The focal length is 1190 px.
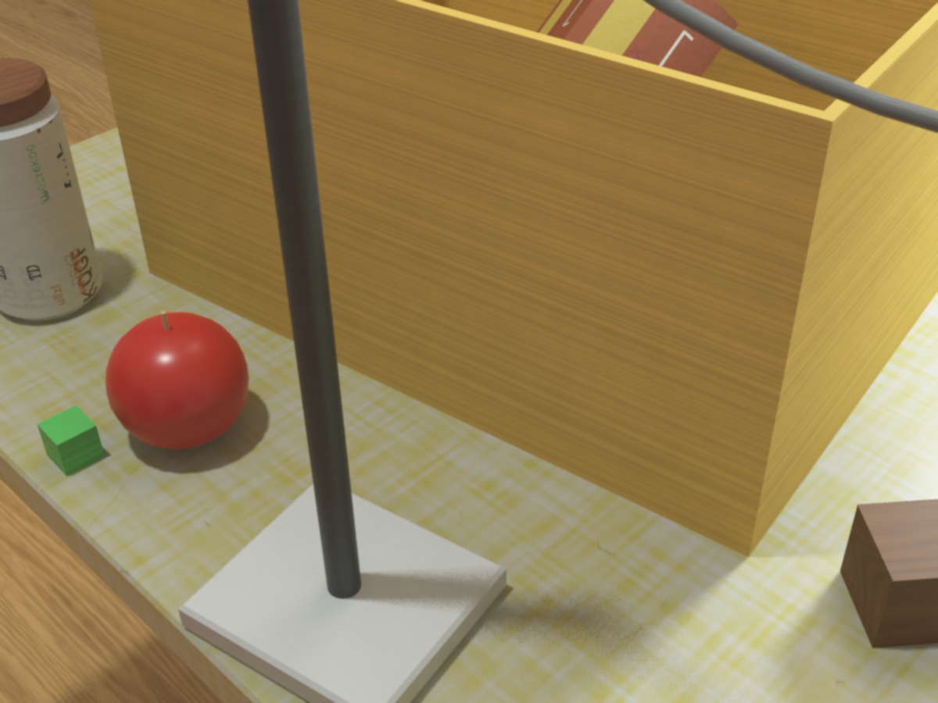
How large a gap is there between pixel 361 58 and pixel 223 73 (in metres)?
0.098

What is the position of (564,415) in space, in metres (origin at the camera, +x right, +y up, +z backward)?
(0.046, -0.031, -0.568)

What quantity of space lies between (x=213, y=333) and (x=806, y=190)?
0.296 m

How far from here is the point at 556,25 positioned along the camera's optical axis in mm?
650

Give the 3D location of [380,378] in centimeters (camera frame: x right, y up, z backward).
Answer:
(-4.8, -1.5, -64.2)

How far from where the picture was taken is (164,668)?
1.229m

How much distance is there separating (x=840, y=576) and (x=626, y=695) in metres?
0.120

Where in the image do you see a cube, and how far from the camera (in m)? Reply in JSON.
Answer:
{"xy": [71, 440], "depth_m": 0.582}

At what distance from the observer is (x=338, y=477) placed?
1.524 feet

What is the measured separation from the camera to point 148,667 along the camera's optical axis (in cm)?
123.0

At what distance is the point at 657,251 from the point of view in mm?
481

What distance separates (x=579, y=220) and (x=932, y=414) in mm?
244

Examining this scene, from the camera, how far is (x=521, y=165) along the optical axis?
50.1cm

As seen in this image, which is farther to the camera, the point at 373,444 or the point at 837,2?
the point at 837,2

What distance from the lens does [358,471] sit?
590 millimetres

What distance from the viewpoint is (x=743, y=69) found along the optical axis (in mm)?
748

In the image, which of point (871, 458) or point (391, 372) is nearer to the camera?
point (871, 458)

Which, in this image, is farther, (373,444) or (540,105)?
(373,444)
